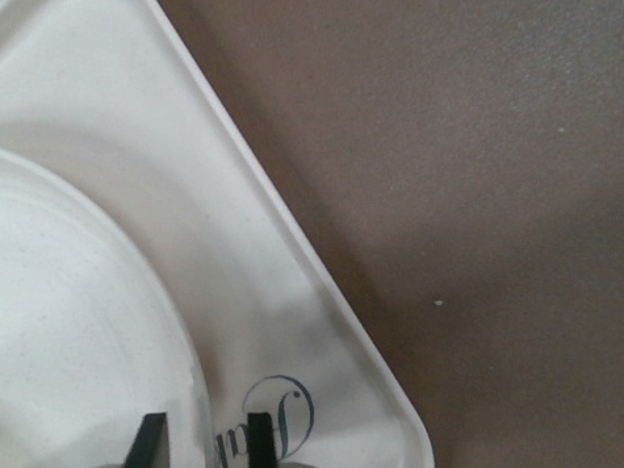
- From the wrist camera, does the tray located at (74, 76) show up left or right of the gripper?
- For alignment with the tray located at (74, 76), the direction of travel is left.
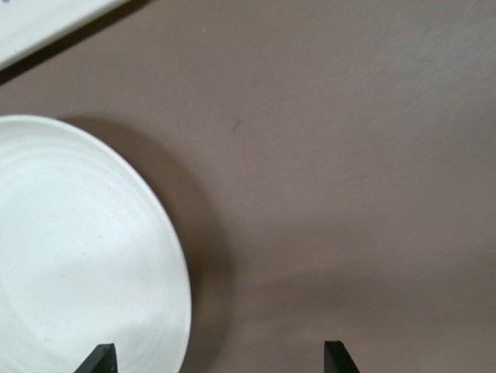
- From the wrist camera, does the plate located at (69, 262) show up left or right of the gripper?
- For alignment with the plate located at (69, 262), the direction of travel is left.
